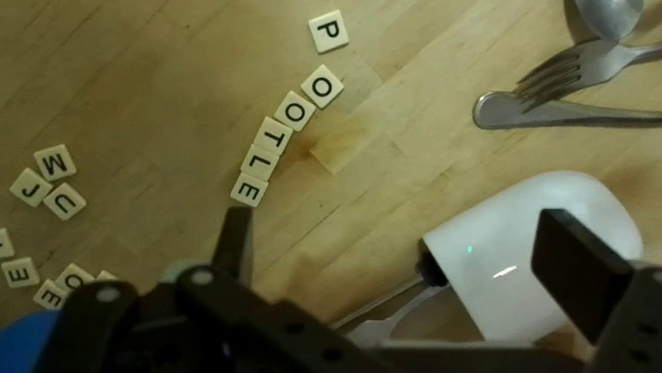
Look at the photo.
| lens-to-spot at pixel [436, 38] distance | 30.1 centimetres |
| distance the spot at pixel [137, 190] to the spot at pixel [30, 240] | 7.8 centimetres |
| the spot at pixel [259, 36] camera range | 28.8 centimetres |
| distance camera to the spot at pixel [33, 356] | 18.0 centimetres |
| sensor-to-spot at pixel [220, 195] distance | 32.3 centimetres |
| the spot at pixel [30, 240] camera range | 32.0 centimetres |
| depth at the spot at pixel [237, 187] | 31.8 centimetres |
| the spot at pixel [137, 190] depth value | 31.5 centimetres |
